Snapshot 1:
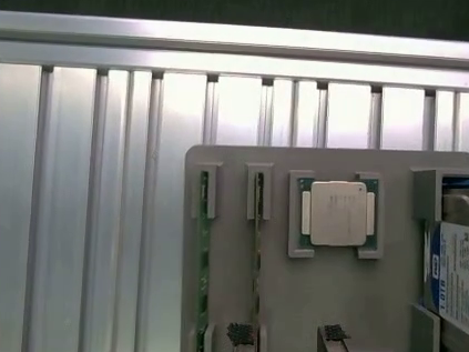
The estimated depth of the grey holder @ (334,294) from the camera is 30cm.
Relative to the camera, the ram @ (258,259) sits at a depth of 30cm.
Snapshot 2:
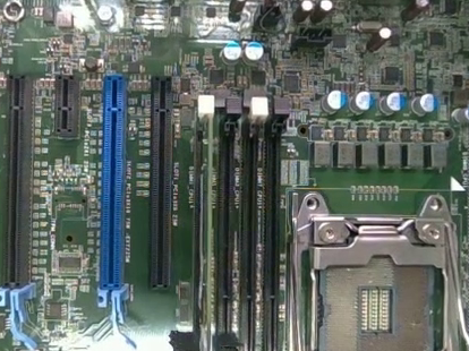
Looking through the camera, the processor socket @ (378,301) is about 21cm away.
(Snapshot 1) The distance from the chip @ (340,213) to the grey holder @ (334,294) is 6cm.
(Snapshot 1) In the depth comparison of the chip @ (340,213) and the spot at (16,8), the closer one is the chip @ (340,213).
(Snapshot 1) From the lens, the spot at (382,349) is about 30cm away.
